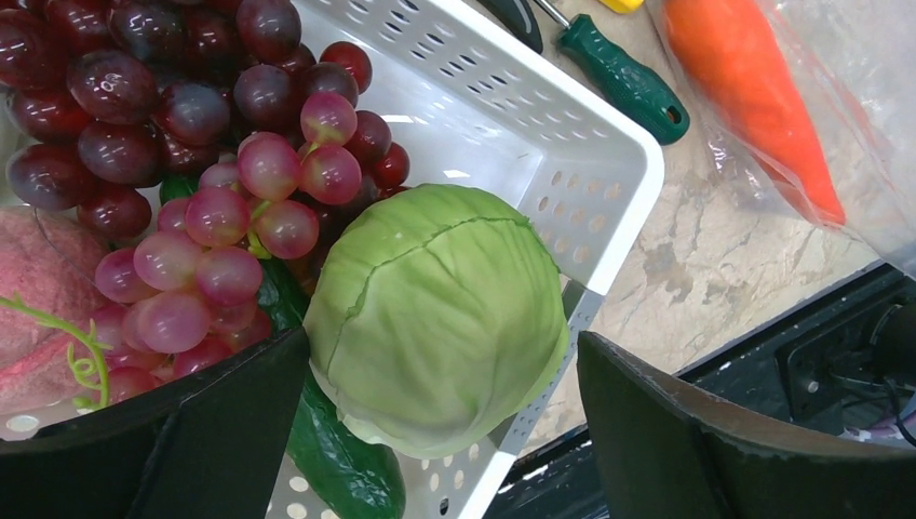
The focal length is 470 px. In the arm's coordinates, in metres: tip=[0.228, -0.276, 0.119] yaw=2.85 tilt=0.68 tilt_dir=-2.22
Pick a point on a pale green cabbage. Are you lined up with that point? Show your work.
Pale green cabbage: at (438, 314)
Where the gripper would land if lowered vertically: (441, 338)
Error right in the image ~ -0.005 m
Error up in the image ~ 0.012 m
Image right, in the arm's axes = (cos(yaw), sin(yaw)) = (cos(2.85), sin(2.85)) = (-0.958, 0.287)
Image up, in the arm's axes = (-sin(yaw), cos(yaw)) = (-0.287, -0.958)
Move = error right * image right + error up * image up = -0.005 * (-0.958, 0.287) + 0.012 * (-0.287, -0.958) = (0.001, -0.013) m
New position = tip + move = (0.228, -0.276) + (0.001, -0.013) = (0.229, -0.289) m
Distance to move = sqrt(0.001**2 + (-0.013)**2) = 0.013 m
Lined up (within 0.02 m)? 0.013 < 0.02, so yes
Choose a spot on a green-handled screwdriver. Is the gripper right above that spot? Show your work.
Green-handled screwdriver: at (620, 79)
Where the gripper would land if lowered vertically: (441, 338)
Error right in the image ~ 0.116 m
Error up in the image ~ 0.096 m
Image right, in the arm's axes = (cos(yaw), sin(yaw)) = (cos(2.85), sin(2.85)) = (-0.958, 0.287)
Image up, in the arm's axes = (-sin(yaw), cos(yaw)) = (-0.287, -0.958)
Move = error right * image right + error up * image up = 0.116 * (-0.958, 0.287) + 0.096 * (-0.287, -0.958) = (-0.139, -0.059) m
New position = tip + move = (0.228, -0.276) + (-0.139, -0.059) = (0.089, -0.335) m
Distance to move = sqrt((-0.139)**2 + (-0.059)**2) = 0.151 m
Lined up (within 0.02 m)? 0.151 >= 0.02, so no
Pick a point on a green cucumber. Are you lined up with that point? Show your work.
Green cucumber: at (336, 455)
Where the gripper would land if lowered vertically: (441, 338)
Error right in the image ~ -0.035 m
Error up in the image ~ -0.057 m
Image right, in the arm's axes = (cos(yaw), sin(yaw)) = (cos(2.85), sin(2.85)) = (-0.958, 0.287)
Image up, in the arm's axes = (-sin(yaw), cos(yaw)) = (-0.287, -0.958)
Move = error right * image right + error up * image up = -0.035 * (-0.958, 0.287) + (-0.057) * (-0.287, -0.958) = (0.050, 0.045) m
New position = tip + move = (0.228, -0.276) + (0.050, 0.045) = (0.278, -0.231) m
Distance to move = sqrt(0.050**2 + 0.045**2) = 0.067 m
Lined up (within 0.02 m)? 0.067 >= 0.02, so no
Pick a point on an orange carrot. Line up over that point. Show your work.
Orange carrot: at (751, 91)
Where the gripper would land if lowered vertically: (441, 338)
Error right in the image ~ 0.203 m
Error up in the image ~ 0.095 m
Image right, in the arm's axes = (cos(yaw), sin(yaw)) = (cos(2.85), sin(2.85)) = (-0.958, 0.287)
Image up, in the arm's axes = (-sin(yaw), cos(yaw)) = (-0.287, -0.958)
Move = error right * image right + error up * image up = 0.203 * (-0.958, 0.287) + 0.095 * (-0.287, -0.958) = (-0.222, -0.033) m
New position = tip + move = (0.228, -0.276) + (-0.222, -0.033) = (0.006, -0.309) m
Distance to move = sqrt((-0.222)**2 + (-0.033)**2) = 0.224 m
Lined up before the move (within 0.02 m)? 0.224 >= 0.02, so no
